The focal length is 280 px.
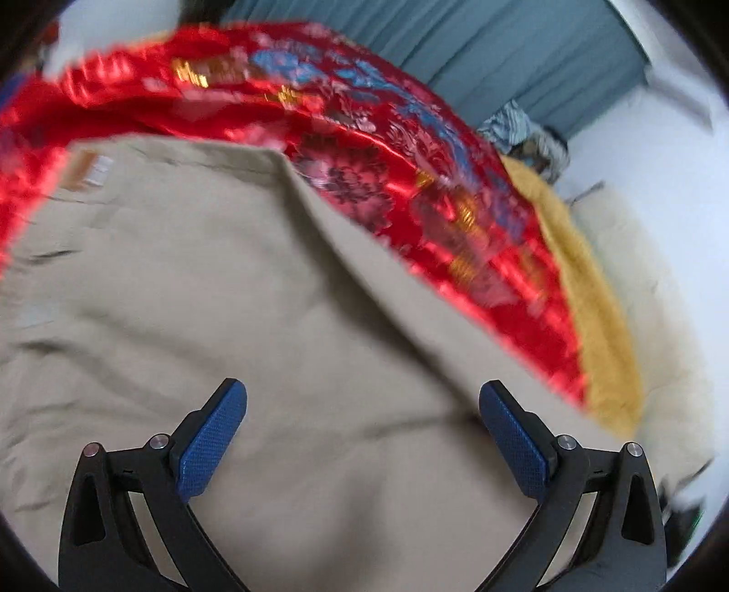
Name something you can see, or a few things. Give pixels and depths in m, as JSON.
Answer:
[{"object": "shiny red cover", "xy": [447, 219], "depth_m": 0.398}, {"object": "tan pants", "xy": [228, 292], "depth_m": 0.167}, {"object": "yellow blanket", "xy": [592, 292], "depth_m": 0.781}]

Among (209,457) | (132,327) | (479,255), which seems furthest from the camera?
(479,255)

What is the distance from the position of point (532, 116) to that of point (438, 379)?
100.26 inches

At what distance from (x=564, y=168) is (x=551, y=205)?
1105 millimetres

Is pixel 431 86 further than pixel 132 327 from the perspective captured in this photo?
Yes

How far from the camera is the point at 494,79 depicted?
1402mm

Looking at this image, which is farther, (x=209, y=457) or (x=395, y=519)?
(x=395, y=519)

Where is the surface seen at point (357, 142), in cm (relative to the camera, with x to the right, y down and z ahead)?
(-0.4, -18.3, 28.8)

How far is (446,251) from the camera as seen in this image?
14.08 inches

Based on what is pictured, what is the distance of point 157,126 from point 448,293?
359 millimetres

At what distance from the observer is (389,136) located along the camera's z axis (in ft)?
1.44

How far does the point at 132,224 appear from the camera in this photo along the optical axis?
0.14m

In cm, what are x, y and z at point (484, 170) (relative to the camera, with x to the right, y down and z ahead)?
(40.2, -42.2, 77.6)

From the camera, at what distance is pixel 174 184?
6.80 inches

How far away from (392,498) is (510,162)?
5.551 feet

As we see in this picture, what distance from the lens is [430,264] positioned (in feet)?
1.05

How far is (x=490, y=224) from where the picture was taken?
1.762ft

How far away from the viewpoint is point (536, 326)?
45.9 cm
